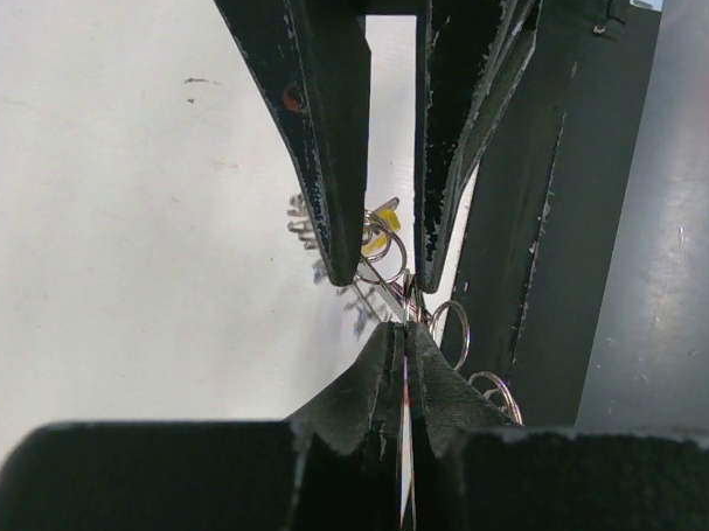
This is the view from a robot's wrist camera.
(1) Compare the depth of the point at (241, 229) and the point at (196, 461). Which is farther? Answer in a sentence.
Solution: Ranking the point at (241, 229) and the point at (196, 461) by depth, the farther comes out as the point at (241, 229).
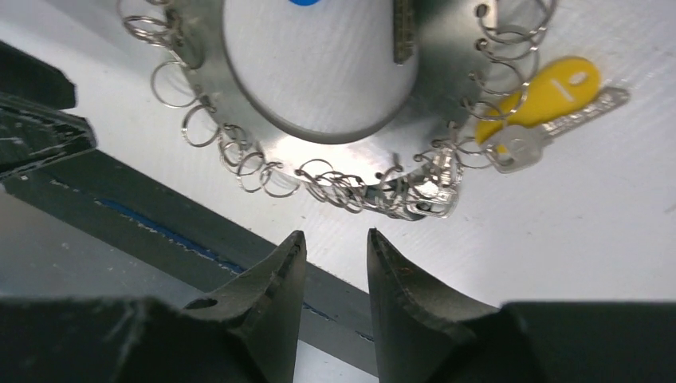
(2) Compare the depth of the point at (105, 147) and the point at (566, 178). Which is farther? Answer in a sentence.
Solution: Ranking the point at (105, 147) and the point at (566, 178) by depth, the farther comes out as the point at (105, 147).
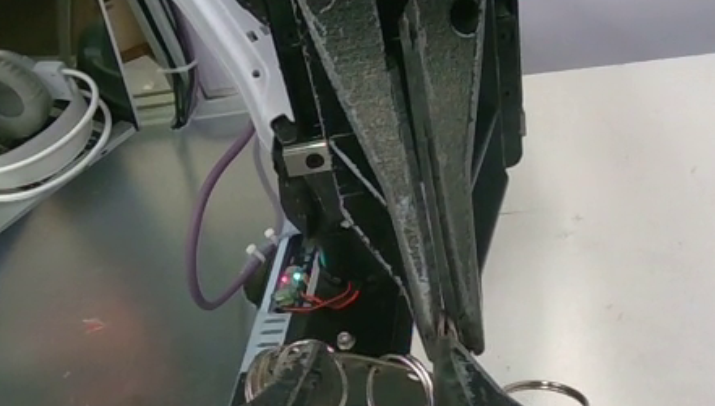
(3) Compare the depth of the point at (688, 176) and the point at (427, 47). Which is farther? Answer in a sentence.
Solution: Ranking the point at (688, 176) and the point at (427, 47) by depth, the farther comes out as the point at (688, 176).
